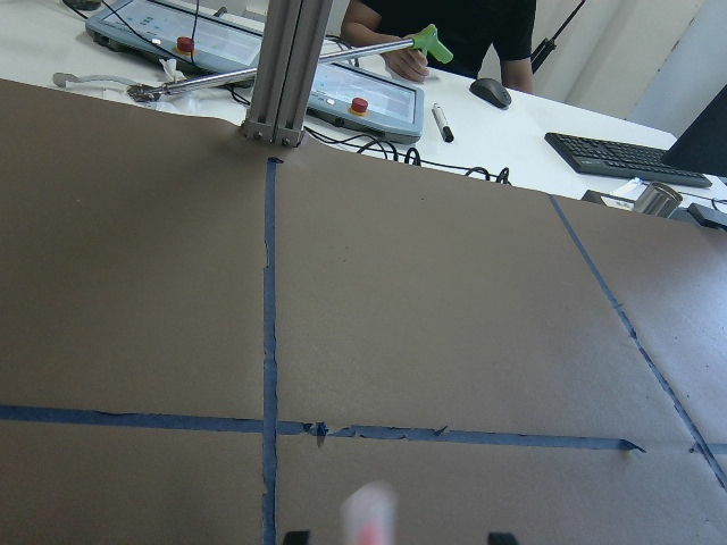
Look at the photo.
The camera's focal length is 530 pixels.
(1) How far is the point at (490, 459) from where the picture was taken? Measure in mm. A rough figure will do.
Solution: The point at (490, 459) sits about 399 mm away.
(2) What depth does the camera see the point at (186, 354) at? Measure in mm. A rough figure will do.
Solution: It's about 387 mm away.
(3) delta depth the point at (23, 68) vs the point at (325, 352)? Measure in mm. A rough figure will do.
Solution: 343 mm farther.
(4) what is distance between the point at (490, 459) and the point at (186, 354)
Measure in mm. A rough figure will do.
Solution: My estimate is 239 mm.
